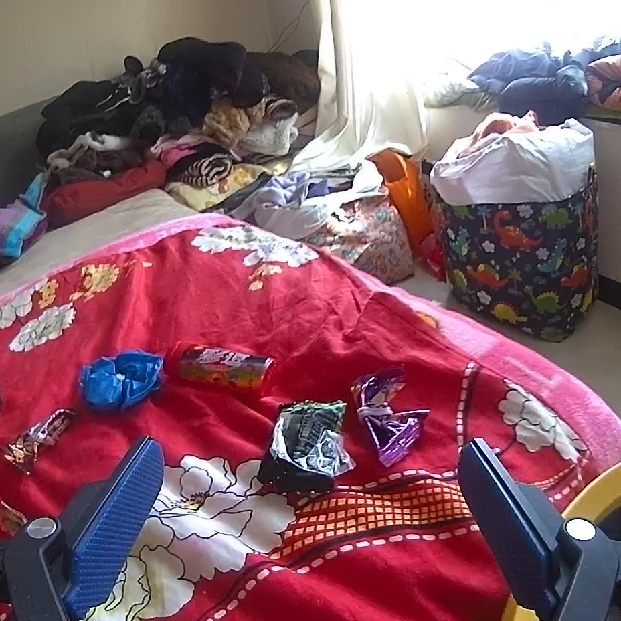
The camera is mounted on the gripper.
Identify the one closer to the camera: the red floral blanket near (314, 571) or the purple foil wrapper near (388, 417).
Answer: the red floral blanket
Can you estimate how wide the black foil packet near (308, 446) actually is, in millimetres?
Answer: about 48 millimetres
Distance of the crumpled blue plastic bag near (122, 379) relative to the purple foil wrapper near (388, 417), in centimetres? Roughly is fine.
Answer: about 22 centimetres
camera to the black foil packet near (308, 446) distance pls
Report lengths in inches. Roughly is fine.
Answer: about 10 inches
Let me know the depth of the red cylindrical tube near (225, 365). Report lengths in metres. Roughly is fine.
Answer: about 0.34 metres
